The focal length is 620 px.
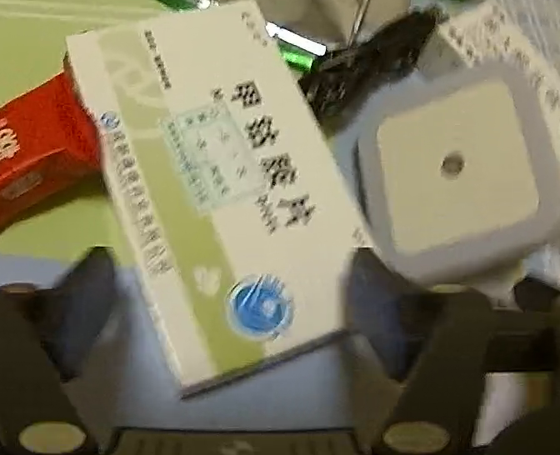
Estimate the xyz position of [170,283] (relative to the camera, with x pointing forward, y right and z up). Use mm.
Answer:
(172, -30, -16)

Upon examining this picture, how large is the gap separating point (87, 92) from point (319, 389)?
0.394 feet

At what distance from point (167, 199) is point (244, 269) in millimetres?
30

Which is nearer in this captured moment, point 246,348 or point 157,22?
point 246,348

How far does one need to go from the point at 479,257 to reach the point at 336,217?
4.6 cm

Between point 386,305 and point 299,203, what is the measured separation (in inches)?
2.75

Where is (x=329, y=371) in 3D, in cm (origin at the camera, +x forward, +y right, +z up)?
(20.1, 1.6, -4.8)

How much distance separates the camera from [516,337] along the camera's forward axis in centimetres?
9.5

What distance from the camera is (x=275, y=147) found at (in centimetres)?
19.4

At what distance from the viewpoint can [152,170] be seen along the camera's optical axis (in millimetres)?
182

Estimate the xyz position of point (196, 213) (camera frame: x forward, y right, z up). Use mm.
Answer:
(180, -24, 4)

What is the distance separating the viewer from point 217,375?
0.549ft

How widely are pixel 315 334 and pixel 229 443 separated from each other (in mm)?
113

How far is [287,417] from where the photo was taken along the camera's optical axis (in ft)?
0.632

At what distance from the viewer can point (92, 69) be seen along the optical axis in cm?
18.6

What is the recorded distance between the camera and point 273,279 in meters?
0.180

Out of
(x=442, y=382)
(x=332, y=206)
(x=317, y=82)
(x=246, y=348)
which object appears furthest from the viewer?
(x=317, y=82)

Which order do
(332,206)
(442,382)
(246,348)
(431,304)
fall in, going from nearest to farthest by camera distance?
(442,382)
(431,304)
(246,348)
(332,206)

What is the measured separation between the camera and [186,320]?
0.170 m

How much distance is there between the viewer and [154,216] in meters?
0.177

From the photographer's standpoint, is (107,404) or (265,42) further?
(265,42)

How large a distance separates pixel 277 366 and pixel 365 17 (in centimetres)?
14.6

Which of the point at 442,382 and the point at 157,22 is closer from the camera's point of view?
the point at 442,382
